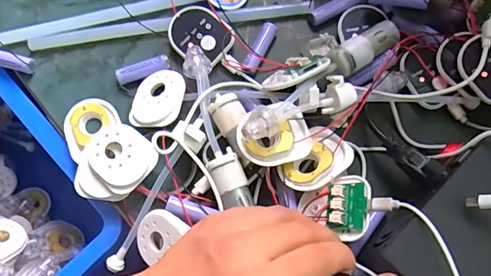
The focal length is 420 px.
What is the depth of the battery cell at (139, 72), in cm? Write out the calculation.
Edges: (116, 78), (169, 61)
Actual size ~ 5.1 cm
Size in pixels = sqrt((169 - 116)**2 + (78 - 61)**2) = 56 px
Depth = focal length * actual size / size in pixels = 420 * 5.1 / 56 = 38.2 cm
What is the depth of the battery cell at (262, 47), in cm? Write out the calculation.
Edges: (273, 23), (249, 67)
Actual size ~ 4.6 cm
Size in pixels = sqrt((273 - 249)**2 + (67 - 23)**2) = 50 px
Depth = focal length * actual size / size in pixels = 420 * 4.6 / 50 = 38.6 cm
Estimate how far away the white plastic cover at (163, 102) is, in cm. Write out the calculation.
Edges: (158, 71), (157, 127)
Actual size ~ 5.0 cm
Size in pixels = sqrt((158 - 157)**2 + (127 - 71)**2) = 56 px
Depth = focal length * actual size / size in pixels = 420 * 5.0 / 56 = 37.5 cm
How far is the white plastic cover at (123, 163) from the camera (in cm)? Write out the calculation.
Edges: (99, 179), (143, 136)
Actual size ~ 5.2 cm
Size in pixels = sqrt((143 - 99)**2 + (179 - 136)**2) = 62 px
Depth = focal length * actual size / size in pixels = 420 * 5.2 / 62 = 35.2 cm
